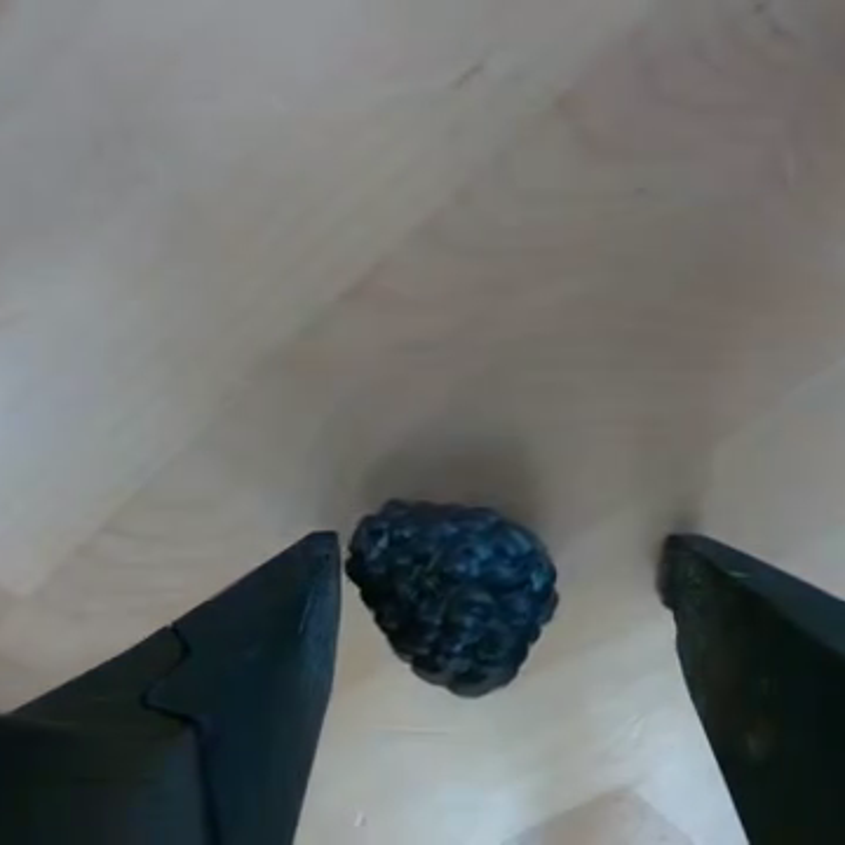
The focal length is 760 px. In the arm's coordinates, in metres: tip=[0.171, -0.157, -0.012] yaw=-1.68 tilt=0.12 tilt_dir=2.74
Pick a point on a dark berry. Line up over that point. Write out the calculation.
Dark berry: pixel (454, 595)
Going straight down, the gripper lands at: (485, 562)
Gap right in the picture: about -0.005 m
Gap up in the picture: about -0.001 m
Picture right, in the arm's axes = (cos(yaw), sin(yaw)) = (cos(-1.68), sin(-1.68)) = (-0.109, -0.994)
Picture up, in the arm's axes = (-sin(yaw), cos(yaw)) = (0.994, -0.109)
Move = gap right * picture right + gap up * picture up = -0.005 * (-0.109, -0.994) + (-0.001) * (0.994, -0.109) = (0.000, 0.005) m
Goal = tip + move = (0.171, -0.157) + (0.000, 0.005) = (0.171, -0.152) m
Length of the move = sqrt(0.000^2 + 0.005^2) = 0.005 m
Lined up before moving (within 0.02 m)? 0.005 < 0.02, so yes
